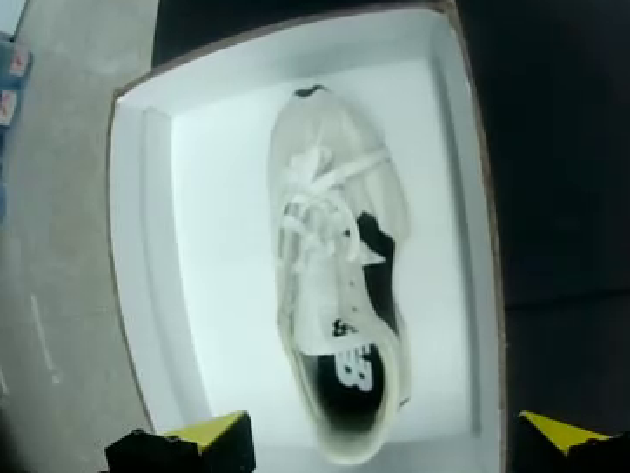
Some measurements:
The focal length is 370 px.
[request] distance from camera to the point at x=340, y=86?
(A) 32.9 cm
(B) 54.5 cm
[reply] (A)
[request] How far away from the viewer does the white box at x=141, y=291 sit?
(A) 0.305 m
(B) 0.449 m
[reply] (A)
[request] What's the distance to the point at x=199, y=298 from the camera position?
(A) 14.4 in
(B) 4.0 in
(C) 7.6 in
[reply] (A)
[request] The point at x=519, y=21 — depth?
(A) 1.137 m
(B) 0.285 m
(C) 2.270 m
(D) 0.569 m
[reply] (B)
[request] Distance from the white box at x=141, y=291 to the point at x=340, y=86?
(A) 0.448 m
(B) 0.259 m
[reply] (B)
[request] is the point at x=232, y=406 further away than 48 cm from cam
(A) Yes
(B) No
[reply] (B)
